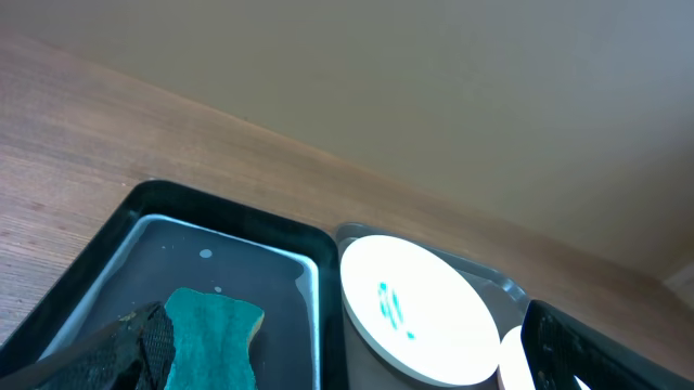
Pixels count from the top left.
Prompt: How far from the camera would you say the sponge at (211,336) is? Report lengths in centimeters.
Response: about 22 cm

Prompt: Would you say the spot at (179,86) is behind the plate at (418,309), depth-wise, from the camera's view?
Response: yes

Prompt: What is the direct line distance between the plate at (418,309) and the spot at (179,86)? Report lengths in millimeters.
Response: about 483 mm

